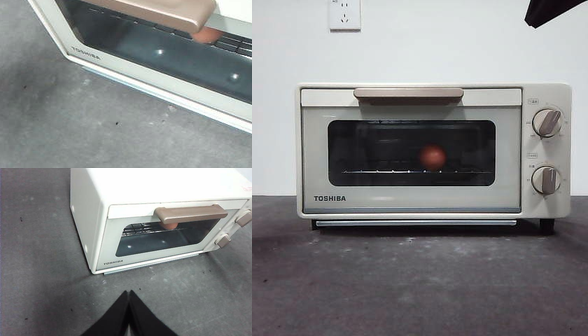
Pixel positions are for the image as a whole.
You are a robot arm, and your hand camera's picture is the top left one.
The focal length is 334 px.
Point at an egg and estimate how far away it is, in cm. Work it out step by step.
Position in the image: (206, 36)
Opposite edges: (192, 35), (221, 35)
Apparent size = 221 - 192 = 29 px
Actual size: about 2.4 cm
Depth = focal length * actual size / apparent size = 334 * 2.4 / 29 = 27.6 cm
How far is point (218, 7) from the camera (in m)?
0.225
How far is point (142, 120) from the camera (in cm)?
40.1
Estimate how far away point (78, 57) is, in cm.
42.3
